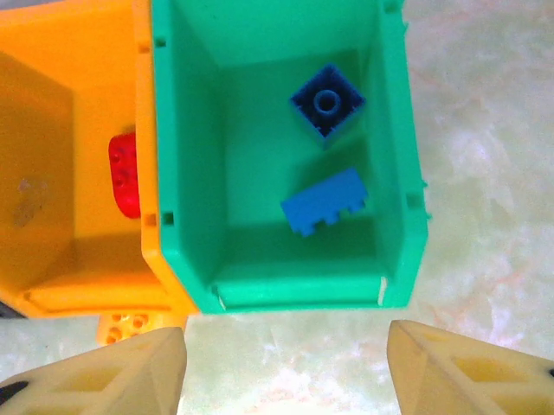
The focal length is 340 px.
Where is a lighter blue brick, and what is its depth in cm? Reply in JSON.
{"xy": [325, 204], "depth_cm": 19.3}
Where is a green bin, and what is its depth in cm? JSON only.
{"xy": [397, 172], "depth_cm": 14.6}
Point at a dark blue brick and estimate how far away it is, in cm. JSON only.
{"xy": [326, 104], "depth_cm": 19.5}
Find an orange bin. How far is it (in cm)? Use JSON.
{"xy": [52, 259], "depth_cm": 23.1}
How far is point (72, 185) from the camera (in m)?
0.252
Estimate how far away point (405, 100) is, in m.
0.148
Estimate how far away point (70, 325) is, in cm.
25.3
